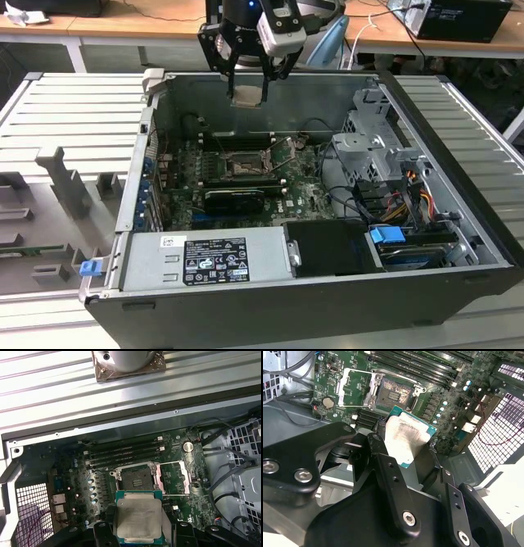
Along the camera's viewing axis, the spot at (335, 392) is 11.6 in out.
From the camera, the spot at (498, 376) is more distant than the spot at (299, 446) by 7.1 in.
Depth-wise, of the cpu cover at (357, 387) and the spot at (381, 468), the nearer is the spot at (381, 468).
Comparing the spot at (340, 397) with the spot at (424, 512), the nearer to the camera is the spot at (424, 512).
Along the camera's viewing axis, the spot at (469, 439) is 12.3 in out.
